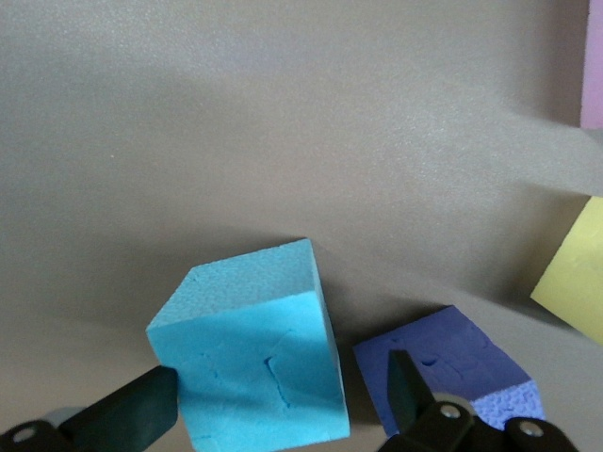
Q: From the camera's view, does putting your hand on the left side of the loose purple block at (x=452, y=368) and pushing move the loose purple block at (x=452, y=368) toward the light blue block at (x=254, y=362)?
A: no
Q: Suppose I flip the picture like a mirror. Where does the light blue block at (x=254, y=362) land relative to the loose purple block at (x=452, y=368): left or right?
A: right
